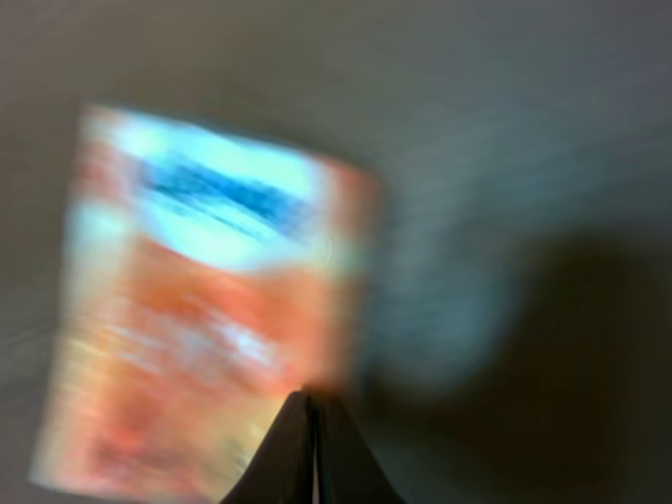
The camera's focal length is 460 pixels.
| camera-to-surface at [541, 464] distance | 0.096 m. |
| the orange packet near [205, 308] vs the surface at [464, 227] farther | The orange packet near [205, 308]. |
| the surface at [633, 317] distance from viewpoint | 0.091 m. |
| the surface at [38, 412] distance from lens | 0.148 m. |
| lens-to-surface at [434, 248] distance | 0.105 m. |
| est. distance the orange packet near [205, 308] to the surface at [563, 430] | 0.092 m. |
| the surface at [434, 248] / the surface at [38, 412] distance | 0.141 m. |
